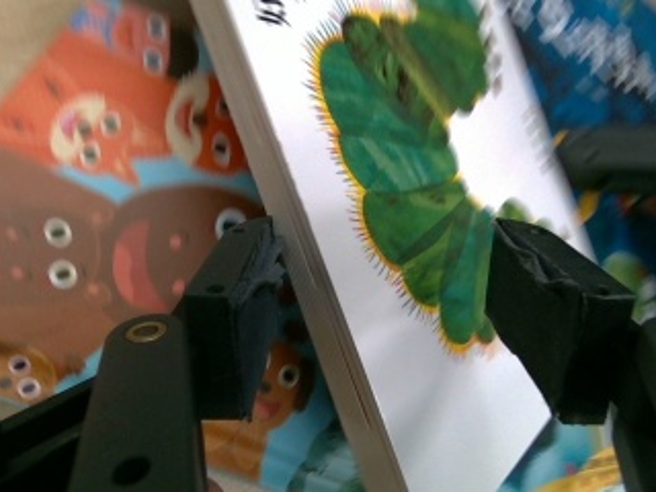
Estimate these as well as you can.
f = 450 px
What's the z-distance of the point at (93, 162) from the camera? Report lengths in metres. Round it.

0.11 metres

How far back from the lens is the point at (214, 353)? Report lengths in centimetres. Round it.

7 centimetres

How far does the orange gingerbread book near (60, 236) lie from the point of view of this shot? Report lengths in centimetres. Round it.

10 centimetres

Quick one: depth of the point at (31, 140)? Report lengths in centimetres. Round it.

10 centimetres

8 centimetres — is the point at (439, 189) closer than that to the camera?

no

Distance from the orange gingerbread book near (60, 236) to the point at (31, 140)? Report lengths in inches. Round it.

1 inch

